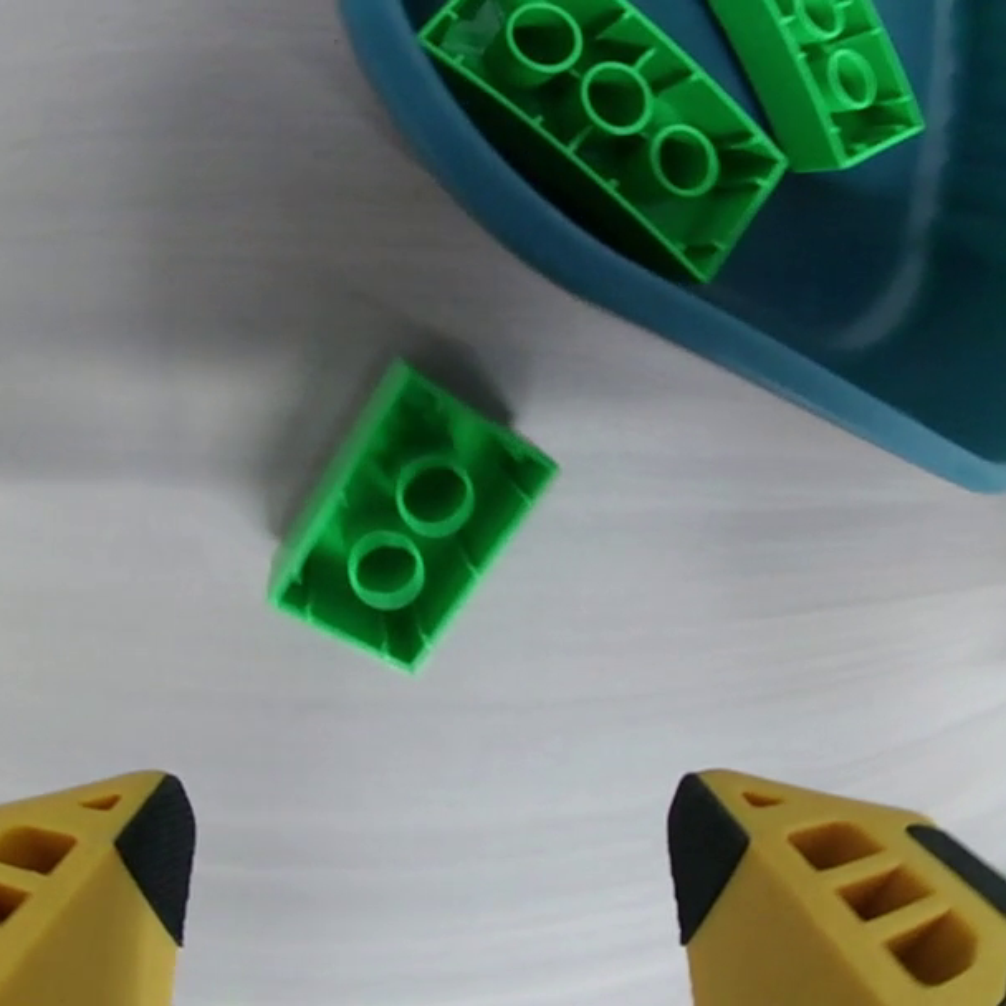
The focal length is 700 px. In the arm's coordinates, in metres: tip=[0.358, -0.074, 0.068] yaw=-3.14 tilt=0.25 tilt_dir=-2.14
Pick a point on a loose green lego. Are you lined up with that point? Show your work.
Loose green lego: at (412, 515)
Spot straight below the gripper: (376, 640)
Offset right in the image ≈ 0.004 m
Offset up in the image ≈ 0.035 m
Image right, in the arm's axes = (cos(yaw), sin(yaw)) = (cos(-3.14), sin(-3.14)) = (-1.000, -0.002)
Image up, in the arm's axes = (-sin(yaw), cos(yaw)) = (0.002, -1.000)
Move = offset right × image right + offset up × image up = 0.004 × (-1.000, -0.002) + 0.035 × (0.002, -1.000) = (-0.004, -0.035) m
Goal = tip + move = (0.358, -0.074) + (-0.004, -0.035) = (0.354, -0.109) m
Length of the move = √((-0.004)² + (-0.035)²) = 0.035 m
Lined up (within 0.02 m)? 0.035 ≥ 0.02, so no
